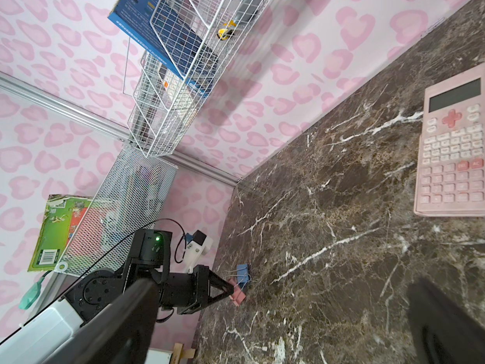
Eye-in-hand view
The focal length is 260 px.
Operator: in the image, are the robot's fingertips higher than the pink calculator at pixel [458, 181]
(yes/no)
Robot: no
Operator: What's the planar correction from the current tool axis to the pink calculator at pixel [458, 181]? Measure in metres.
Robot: 0.18 metres to the right, 0.06 metres down
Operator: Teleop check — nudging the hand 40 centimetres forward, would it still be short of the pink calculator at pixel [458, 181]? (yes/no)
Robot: no
